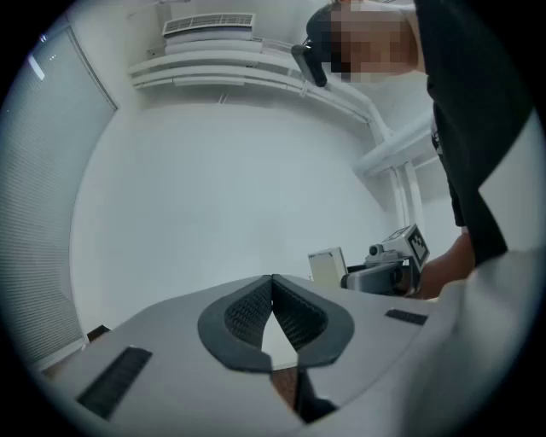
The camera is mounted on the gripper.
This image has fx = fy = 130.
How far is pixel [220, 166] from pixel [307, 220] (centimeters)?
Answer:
Around 89.0 centimeters.
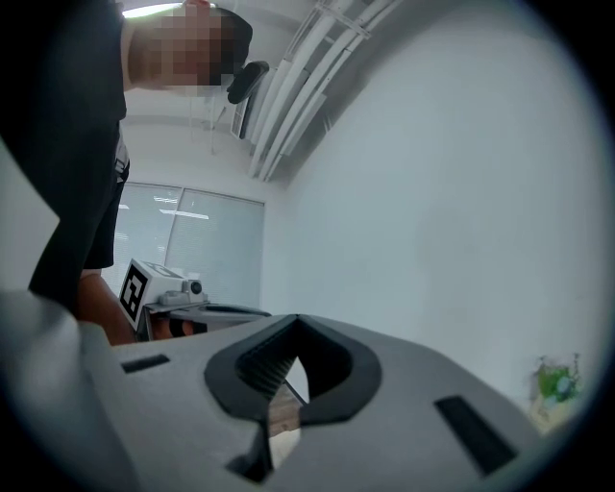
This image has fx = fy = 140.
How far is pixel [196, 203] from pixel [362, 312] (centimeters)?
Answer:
Around 202.9 centimeters.
